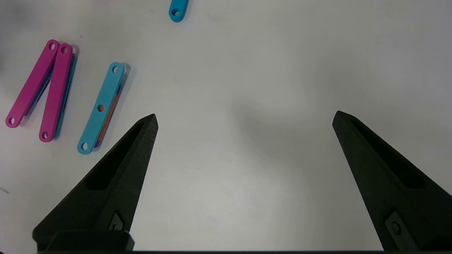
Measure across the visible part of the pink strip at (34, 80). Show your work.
Actual size ≈ 12.9 cm
Opposite edges: (9, 127), (57, 41)
Apparent size = √((57 - 9)² + (127 - 41)²) = 98 px
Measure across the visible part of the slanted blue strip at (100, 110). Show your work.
Actual size ≈ 11.7 cm
Opposite edges: (83, 153), (120, 62)
Apparent size = √((120 - 83)² + (153 - 62)²) = 98 px
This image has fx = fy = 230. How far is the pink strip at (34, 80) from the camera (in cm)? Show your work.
Depth = focal length · actual size / apparent size = 230 · 12.9 / 98 = 30.3 cm
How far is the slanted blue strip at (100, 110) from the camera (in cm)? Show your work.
Depth = focal length · actual size / apparent size = 230 · 11.7 / 98 = 27.5 cm
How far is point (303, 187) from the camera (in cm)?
23.6
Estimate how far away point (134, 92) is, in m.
0.283
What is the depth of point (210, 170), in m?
0.256
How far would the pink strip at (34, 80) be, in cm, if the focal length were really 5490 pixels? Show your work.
Depth = focal length · actual size / apparent size = 5490 · 12.9 / 98 = 722.7 cm
